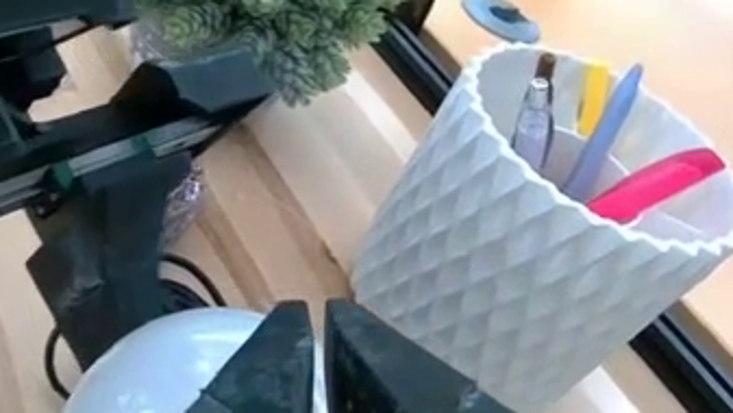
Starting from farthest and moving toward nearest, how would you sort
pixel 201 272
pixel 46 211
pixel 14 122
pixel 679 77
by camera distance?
1. pixel 679 77
2. pixel 201 272
3. pixel 46 211
4. pixel 14 122

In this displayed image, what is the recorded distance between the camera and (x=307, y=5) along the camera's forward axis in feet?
1.068

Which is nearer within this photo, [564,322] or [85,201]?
[85,201]

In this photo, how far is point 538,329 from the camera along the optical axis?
27.4 cm

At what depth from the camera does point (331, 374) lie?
100 millimetres

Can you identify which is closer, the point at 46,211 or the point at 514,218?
the point at 46,211

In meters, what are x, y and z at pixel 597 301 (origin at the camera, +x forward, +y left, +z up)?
(0.262, -0.078, -0.033)

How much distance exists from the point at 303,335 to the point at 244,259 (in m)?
0.237

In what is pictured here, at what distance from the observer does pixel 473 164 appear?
0.855 ft

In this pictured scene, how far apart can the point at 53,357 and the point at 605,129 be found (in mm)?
235

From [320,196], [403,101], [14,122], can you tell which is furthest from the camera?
[403,101]

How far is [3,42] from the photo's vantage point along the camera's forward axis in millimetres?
108

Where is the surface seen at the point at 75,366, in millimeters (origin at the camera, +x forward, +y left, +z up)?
(252, 107, -59)

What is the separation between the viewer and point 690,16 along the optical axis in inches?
32.94

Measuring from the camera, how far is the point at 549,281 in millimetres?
259

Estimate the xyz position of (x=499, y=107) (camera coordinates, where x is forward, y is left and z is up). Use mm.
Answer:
(299, -52, 39)

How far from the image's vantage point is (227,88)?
18.8 cm

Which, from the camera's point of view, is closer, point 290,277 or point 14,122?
point 14,122

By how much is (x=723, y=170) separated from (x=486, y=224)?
0.100m

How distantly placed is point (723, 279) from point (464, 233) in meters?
0.281

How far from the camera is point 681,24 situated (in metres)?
0.800

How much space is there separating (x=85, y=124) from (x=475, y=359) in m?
0.182

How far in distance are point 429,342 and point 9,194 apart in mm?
185
